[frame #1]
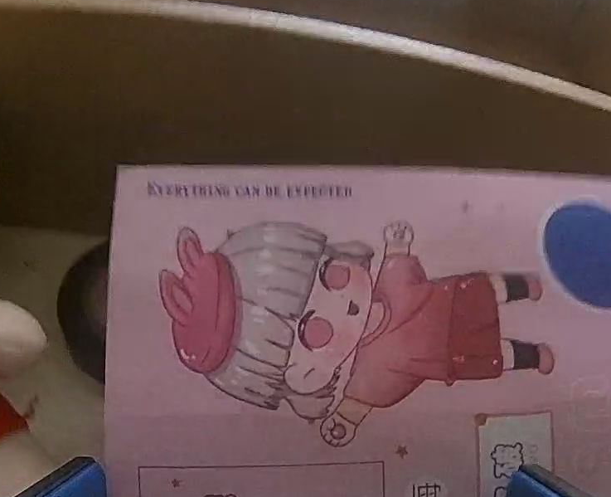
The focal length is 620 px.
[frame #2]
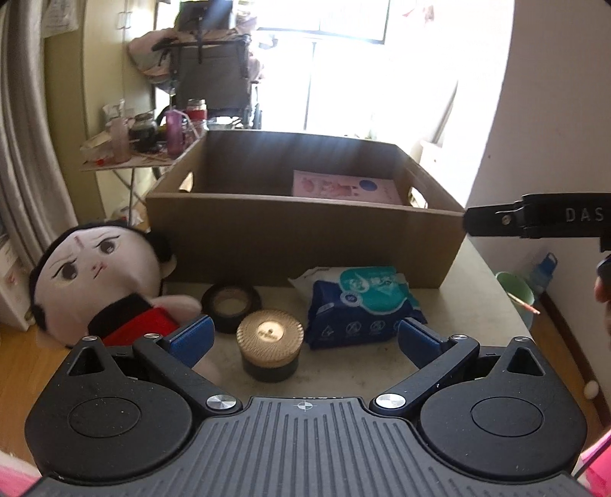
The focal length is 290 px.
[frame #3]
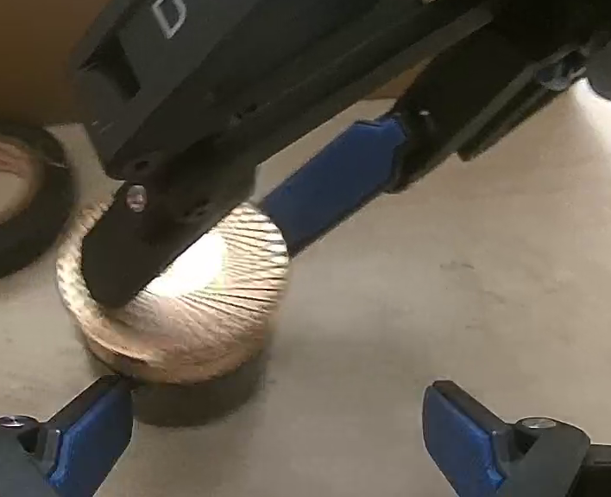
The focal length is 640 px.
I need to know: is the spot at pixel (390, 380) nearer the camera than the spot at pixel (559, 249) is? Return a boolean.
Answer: true
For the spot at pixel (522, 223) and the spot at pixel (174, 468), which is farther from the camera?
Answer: The spot at pixel (522, 223) is more distant.
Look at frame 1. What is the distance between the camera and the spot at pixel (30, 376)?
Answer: Around 20.1 cm.
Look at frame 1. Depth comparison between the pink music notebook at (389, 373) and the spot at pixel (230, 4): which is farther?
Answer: It would be the spot at pixel (230, 4).
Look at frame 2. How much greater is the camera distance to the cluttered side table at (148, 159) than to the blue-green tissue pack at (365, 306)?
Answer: About 59.7 cm further away.
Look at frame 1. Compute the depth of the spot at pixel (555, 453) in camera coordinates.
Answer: Somewhere near 14.8 cm.
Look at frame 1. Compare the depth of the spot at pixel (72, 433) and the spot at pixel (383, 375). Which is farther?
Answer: The spot at pixel (72, 433) is farther.
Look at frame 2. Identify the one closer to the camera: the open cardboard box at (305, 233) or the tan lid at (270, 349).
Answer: The nearer one is the tan lid.
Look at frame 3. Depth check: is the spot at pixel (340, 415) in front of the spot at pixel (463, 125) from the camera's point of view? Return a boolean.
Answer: false
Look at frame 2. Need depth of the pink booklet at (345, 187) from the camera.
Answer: I'd estimate 45.3 cm.
